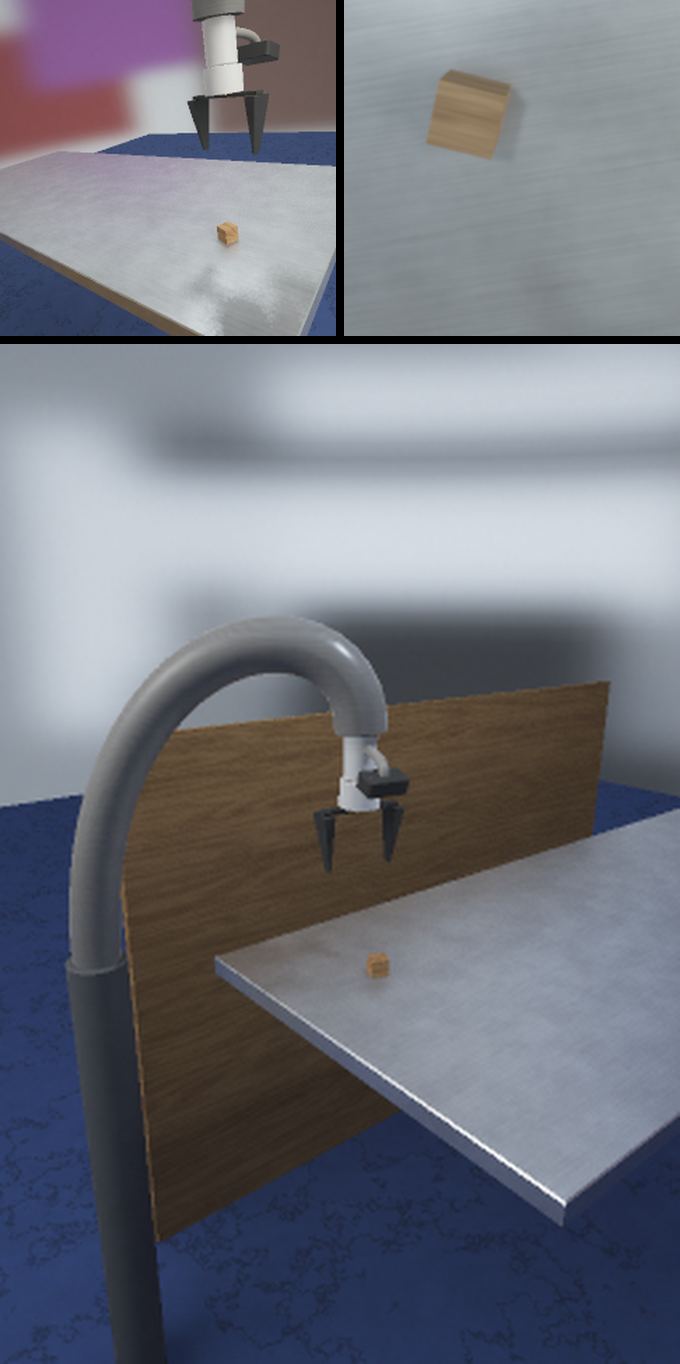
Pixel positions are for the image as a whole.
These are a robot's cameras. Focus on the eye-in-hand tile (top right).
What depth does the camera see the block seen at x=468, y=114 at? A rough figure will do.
28 cm
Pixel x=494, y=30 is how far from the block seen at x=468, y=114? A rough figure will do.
4 cm
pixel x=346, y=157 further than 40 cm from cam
nope
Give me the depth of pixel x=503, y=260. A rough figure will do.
32 cm
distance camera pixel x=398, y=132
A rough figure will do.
31 cm
